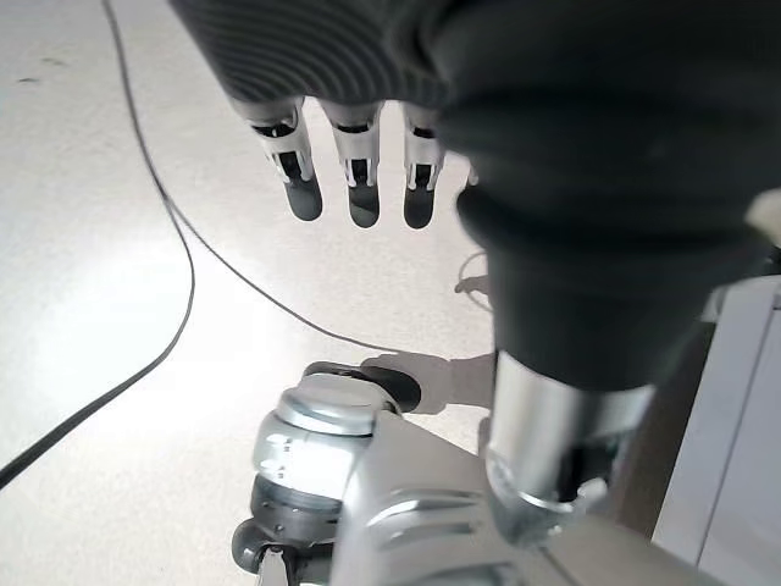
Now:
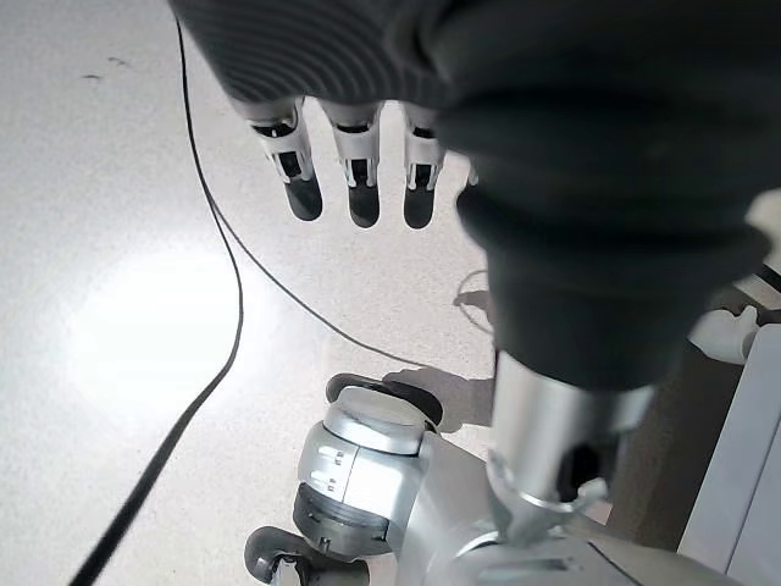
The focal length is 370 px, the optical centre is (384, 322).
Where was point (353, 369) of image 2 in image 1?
[326, 357]
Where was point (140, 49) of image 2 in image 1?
[77, 46]
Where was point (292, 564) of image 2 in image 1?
[278, 553]
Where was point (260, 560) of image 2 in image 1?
[246, 551]
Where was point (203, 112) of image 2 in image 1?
[147, 106]
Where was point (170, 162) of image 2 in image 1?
[118, 161]
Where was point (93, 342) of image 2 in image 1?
[56, 351]
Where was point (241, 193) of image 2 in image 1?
[194, 186]
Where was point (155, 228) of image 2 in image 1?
[109, 230]
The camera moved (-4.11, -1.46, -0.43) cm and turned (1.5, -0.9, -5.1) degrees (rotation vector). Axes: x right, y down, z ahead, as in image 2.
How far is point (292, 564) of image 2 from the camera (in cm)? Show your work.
In image 1: (278, 553)
Lens distortion: small
Without the rotation = (278, 553) rotated by (-1.5, 0.9, 5.1) degrees = (262, 555)
Parallax in x = 262 − 292 = -30 px
Pixels from centre = 262 − 384 = -122 px
Depth = (focal length × move right − pixels from centre × move ahead) ÷ parallax = (370 × (-4.11) − (-122) × (-0.43)) ÷ (-30) = (-1520.7 − 52.46) ÷ (-30) = -1573.16 ÷ (-30) = 52.4 cm
